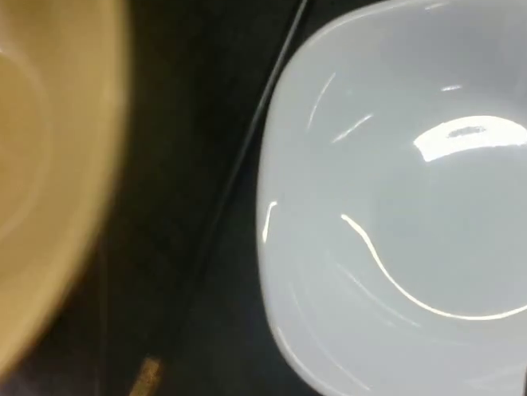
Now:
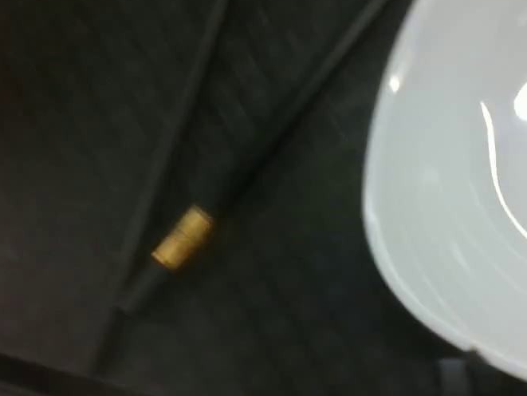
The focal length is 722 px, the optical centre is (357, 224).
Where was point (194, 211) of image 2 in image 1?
[148, 359]
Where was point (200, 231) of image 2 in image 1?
[155, 374]
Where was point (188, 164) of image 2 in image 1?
[139, 320]
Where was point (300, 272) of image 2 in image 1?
[250, 386]
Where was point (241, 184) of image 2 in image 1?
[185, 324]
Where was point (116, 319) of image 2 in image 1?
out of view
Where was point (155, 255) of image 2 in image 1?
out of view
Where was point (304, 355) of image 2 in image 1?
out of view
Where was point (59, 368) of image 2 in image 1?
out of view
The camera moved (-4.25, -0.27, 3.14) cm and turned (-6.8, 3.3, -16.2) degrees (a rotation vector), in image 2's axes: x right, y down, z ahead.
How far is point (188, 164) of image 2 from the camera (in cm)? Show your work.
Same point in image 1: (139, 320)
Lens distortion: small
With the camera's turn undone = (139, 320) rotated by (6.8, -3.3, 16.2) degrees = (88, 165)
Parallax in x = 88 - 188 = -100 px
Pixels from centre = 88 - 357 = -269 px
Depth = (focal length * move right - pixels from centre * move ahead) / parallax = (722 * (-4.25) - (-269) * 3.14) / (-100) = (-3068.5 - (-844.66)) / (-100) = -2223.84 / (-100) = 22.2 cm
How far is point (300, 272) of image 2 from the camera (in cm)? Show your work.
Same point in image 1: (250, 386)
Lens distortion: small
With the camera's turn undone = (250, 386) rotated by (6.8, -3.3, 16.2) degrees = (181, 259)
Parallax in x = 181 - 300 = -119 px
Pixels from centre = 181 - 357 = -176 px
Depth = (focal length * move right - pixels from centre * move ahead) / parallax = (722 * (-4.25) - (-176) * 3.14) / (-119) = (-3068.5 - (-552.64)) / (-119) = -2515.86 / (-119) = 21.1 cm
